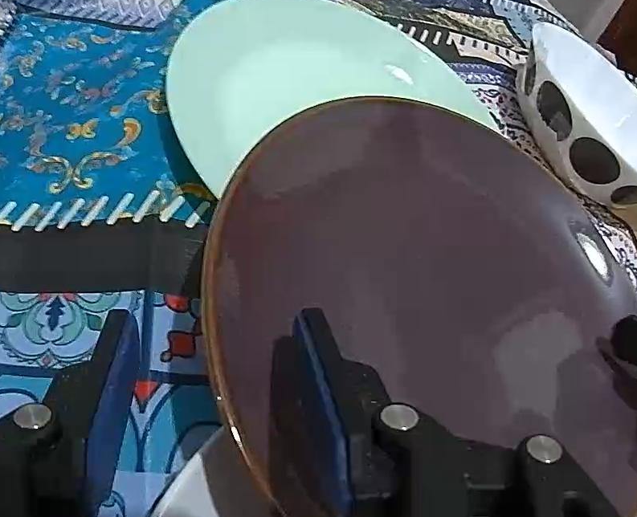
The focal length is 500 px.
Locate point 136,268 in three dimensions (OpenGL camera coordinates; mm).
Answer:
(-62, -4, -161)

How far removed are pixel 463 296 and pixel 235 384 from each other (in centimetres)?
9.5

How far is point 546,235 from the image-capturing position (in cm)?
20.7

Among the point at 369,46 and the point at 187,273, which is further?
the point at 369,46

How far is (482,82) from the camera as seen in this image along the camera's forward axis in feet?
0.975

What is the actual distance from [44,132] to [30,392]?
0.135 meters

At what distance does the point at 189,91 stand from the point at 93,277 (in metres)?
0.086

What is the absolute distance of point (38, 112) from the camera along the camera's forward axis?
0.729 ft

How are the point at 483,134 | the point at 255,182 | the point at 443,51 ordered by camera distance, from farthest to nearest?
1. the point at 443,51
2. the point at 483,134
3. the point at 255,182

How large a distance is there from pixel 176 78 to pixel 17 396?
138 millimetres

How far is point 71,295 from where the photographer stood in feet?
0.499

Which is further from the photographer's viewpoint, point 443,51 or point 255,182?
point 443,51

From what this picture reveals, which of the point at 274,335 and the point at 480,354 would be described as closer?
the point at 274,335

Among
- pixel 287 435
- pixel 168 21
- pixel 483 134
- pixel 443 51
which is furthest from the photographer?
pixel 443 51

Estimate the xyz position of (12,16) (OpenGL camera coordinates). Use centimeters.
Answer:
(-23.9, 19.2, -30.2)

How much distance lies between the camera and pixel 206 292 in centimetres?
12.1

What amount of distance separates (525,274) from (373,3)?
0.284 metres

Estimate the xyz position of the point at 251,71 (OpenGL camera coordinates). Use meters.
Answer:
(-0.031, 0.092, -0.228)

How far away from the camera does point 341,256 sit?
0.156 meters

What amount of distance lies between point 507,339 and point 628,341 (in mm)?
64

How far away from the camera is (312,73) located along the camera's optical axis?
0.248 m

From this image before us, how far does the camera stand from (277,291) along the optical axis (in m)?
0.136

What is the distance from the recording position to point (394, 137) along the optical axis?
0.608ft
